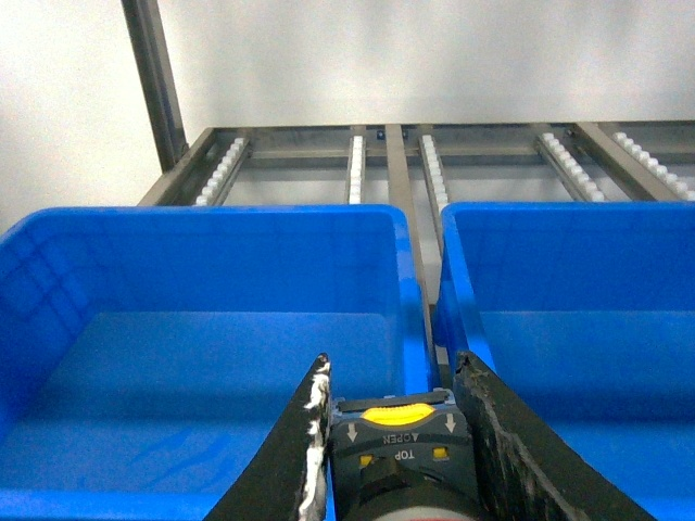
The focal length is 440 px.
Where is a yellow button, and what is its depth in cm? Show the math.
Location: (406, 415)
Opposite edges: (364, 418), (432, 412)
Apparent size = √((432 - 364)² + (418 - 412)²) = 68 px
Physical size ≈ 1.3 cm
Depth = focal length · physical size / apparent size = 440 · 1.3 / 68 = 8.4 cm
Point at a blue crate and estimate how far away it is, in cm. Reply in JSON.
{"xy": [163, 330], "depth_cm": 54.4}
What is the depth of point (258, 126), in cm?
108.0
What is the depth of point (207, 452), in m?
0.429
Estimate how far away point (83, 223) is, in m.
0.487
